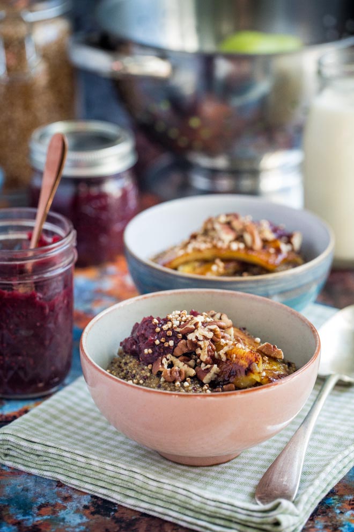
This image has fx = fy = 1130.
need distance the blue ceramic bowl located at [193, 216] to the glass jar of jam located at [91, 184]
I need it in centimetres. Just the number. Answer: 9.2
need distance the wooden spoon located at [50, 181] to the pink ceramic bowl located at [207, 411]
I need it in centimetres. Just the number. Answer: 21.6
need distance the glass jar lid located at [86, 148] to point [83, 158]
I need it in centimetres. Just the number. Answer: 5.5
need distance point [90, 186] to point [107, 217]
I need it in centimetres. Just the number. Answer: 2.9
